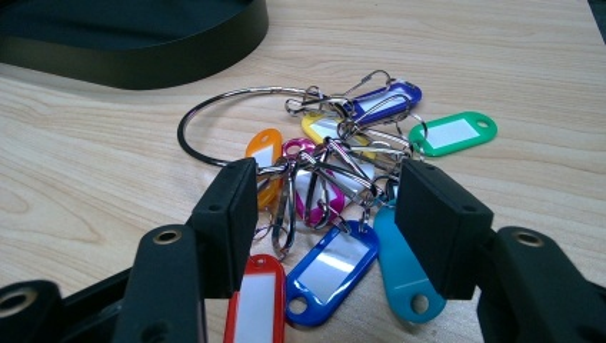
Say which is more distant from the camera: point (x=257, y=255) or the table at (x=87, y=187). The table at (x=87, y=187) is the more distant one.
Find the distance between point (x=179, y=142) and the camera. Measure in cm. Its depth is about 16.4 centimeters.
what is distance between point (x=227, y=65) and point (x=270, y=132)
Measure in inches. They're about 3.4 inches apart.
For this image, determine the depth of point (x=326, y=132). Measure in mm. 166 millimeters or so.
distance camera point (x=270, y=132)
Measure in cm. I'd estimate 16.2 centimeters.
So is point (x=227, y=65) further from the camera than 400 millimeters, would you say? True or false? false
